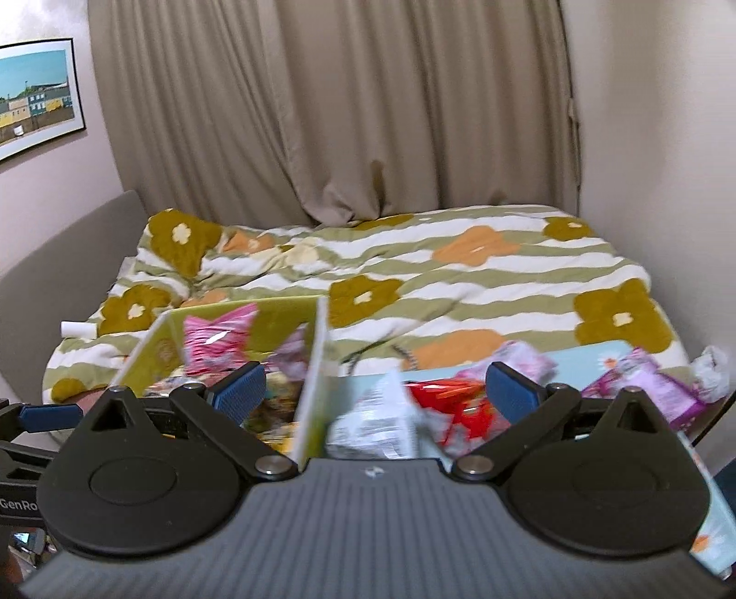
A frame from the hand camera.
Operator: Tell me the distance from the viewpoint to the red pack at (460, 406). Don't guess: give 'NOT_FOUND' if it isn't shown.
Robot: 12.1 inches
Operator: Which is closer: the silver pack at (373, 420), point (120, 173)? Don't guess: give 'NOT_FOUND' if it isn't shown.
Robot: the silver pack at (373, 420)
